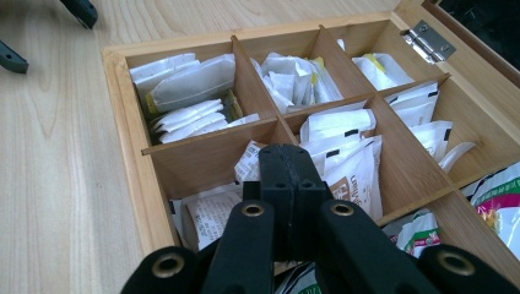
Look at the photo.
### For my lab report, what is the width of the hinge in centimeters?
About 1.9 cm

